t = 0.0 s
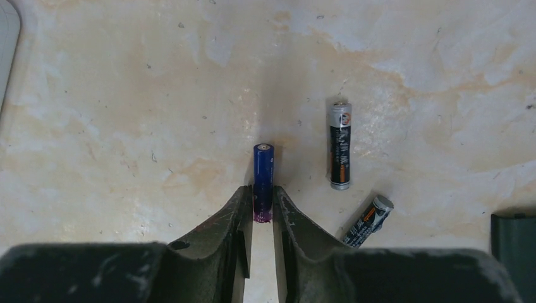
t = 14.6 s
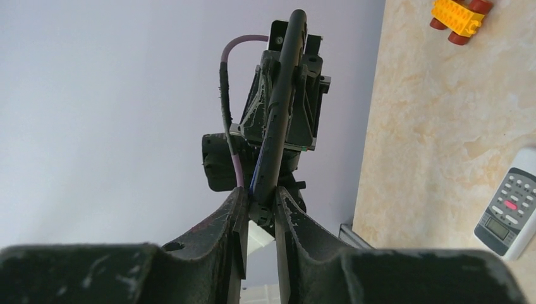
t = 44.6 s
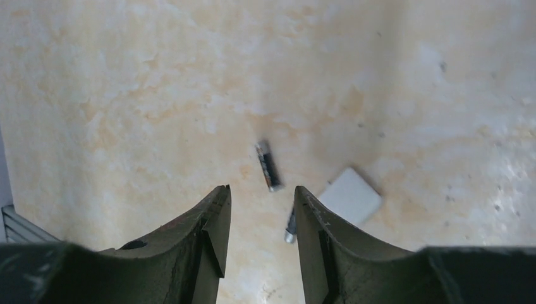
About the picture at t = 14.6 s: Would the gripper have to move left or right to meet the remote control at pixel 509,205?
right
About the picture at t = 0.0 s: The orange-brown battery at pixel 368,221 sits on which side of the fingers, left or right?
Right for the orange-brown battery at pixel 368,221.
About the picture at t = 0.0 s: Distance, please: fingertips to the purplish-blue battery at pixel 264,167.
About 0.018 m.
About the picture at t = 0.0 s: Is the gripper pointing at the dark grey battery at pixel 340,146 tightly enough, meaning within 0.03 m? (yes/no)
No.
